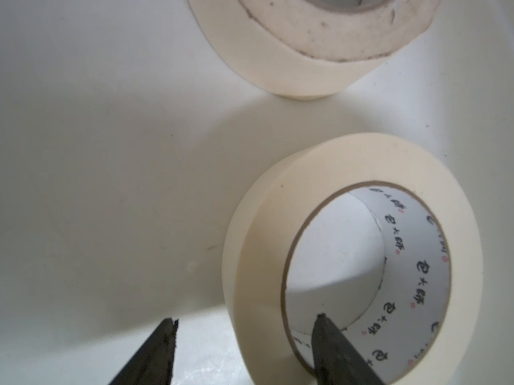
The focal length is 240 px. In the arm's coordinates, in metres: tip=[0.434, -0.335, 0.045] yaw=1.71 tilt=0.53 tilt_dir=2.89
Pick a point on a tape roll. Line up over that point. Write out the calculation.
Tape roll: at (353, 240)
Spot straight below the gripper: (248, 332)
Offset right in the image ≈ 0.066 m
Offset up in the image ≈ 0.029 m
Image right, in the arm's axes = (cos(yaw), sin(yaw)) = (cos(1.71), sin(1.71)) = (-0.139, 0.990)
Image up, in the arm's axes = (-sin(yaw), cos(yaw)) = (-0.990, -0.139)
Move = offset right * image right + offset up * image up = 0.066 * (-0.139, 0.990) + 0.029 * (-0.990, -0.139) = (-0.038, 0.061) m
Goal = tip + move = (0.434, -0.335) + (-0.038, 0.061) = (0.396, -0.274) m
Length of the move = sqrt((-0.038)^2 + 0.061^2) = 0.072 m
Lined up to begin with (within 0.02 m)? 0.072 >= 0.02, so no
